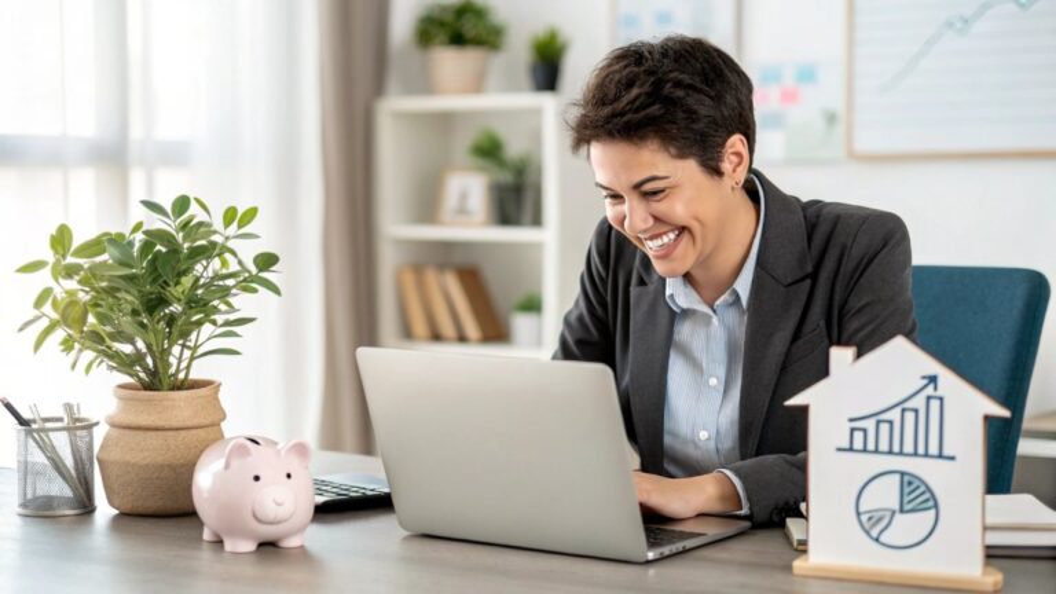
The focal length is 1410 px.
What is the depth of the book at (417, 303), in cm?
400.4
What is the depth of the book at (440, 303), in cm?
400.0
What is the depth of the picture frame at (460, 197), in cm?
399.6
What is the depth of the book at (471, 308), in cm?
400.8
